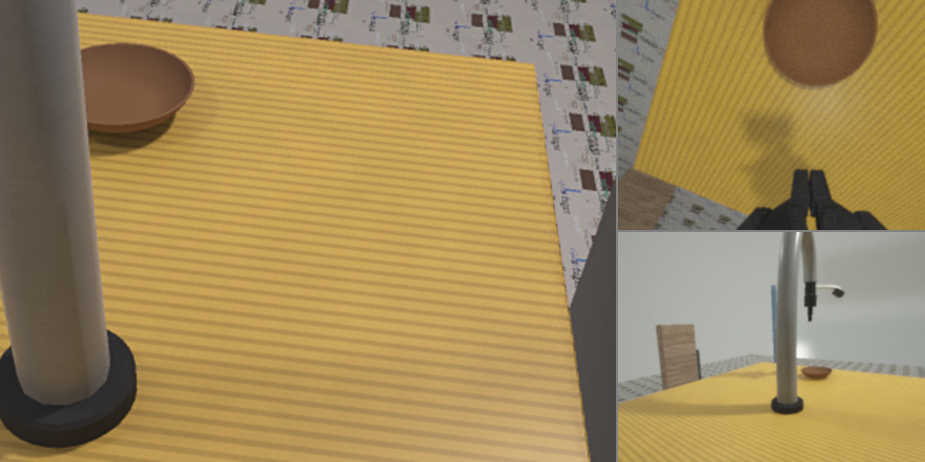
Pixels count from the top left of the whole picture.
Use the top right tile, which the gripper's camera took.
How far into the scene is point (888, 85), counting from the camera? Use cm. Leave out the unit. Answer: 34.8
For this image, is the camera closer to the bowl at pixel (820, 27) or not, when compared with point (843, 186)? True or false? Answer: True.
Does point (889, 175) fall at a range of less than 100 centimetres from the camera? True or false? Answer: True.
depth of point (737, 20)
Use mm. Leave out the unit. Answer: 331
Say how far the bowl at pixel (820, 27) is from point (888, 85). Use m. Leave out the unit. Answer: 0.130
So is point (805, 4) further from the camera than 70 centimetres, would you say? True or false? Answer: False.
